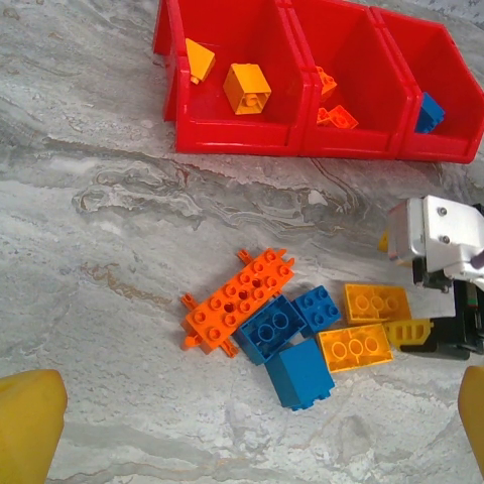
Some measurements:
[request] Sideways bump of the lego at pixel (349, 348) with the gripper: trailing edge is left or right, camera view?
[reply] left
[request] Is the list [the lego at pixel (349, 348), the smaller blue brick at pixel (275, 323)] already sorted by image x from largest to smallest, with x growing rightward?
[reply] yes
